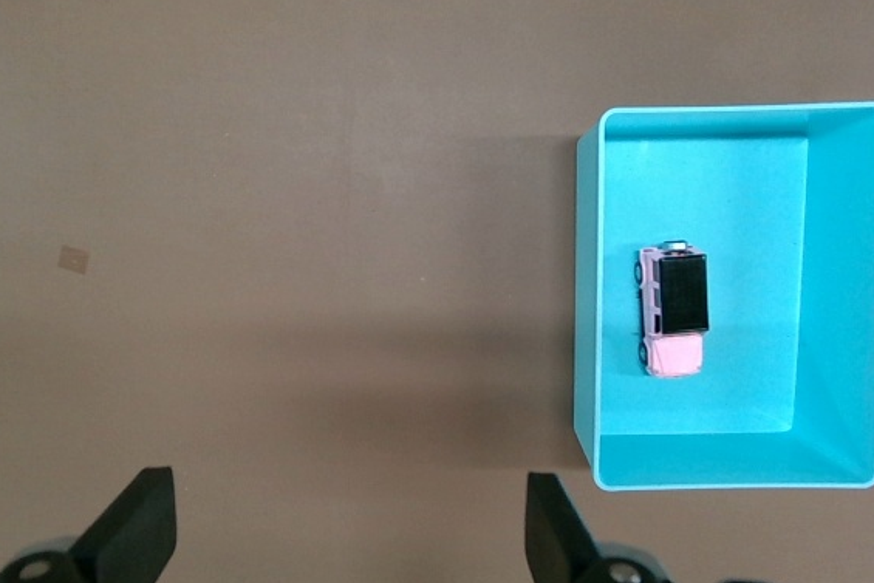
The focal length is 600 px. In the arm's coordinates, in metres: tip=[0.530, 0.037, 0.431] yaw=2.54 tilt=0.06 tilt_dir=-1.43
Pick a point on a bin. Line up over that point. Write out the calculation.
Bin: at (585, 300)
Spot straight below the gripper: (397, 298)
Gap right in the picture ≈ 0.171 m
Gap up in the picture ≈ 0.002 m
Picture right, in the arm's axes = (cos(yaw), sin(yaw)) = (cos(2.54), sin(2.54)) = (-0.824, 0.566)
Picture up, in the arm's axes = (-sin(yaw), cos(yaw)) = (-0.566, -0.824)
Move = gap right * picture right + gap up * picture up = 0.171 * (-0.824, 0.566) + 0.002 * (-0.566, -0.824) = (-0.142, 0.095) m
Target = tip + move = (0.530, 0.037) + (-0.142, 0.095) = (0.388, 0.132) m
Length of the move = sqrt((-0.142)^2 + 0.095^2) = 0.171 m
Lined up before moving (within 0.02 m)? 0.171 >= 0.02, so no
